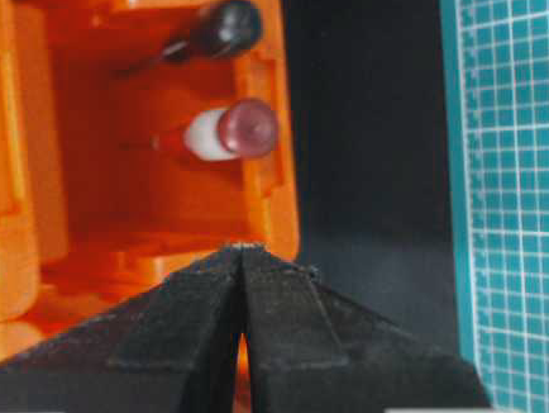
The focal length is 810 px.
Q1. Please tell me the depth of the spot at (x=118, y=98) as seen from the camera.
A1. 42.3 cm

Q2. red screwdriver visible?
A2. yes

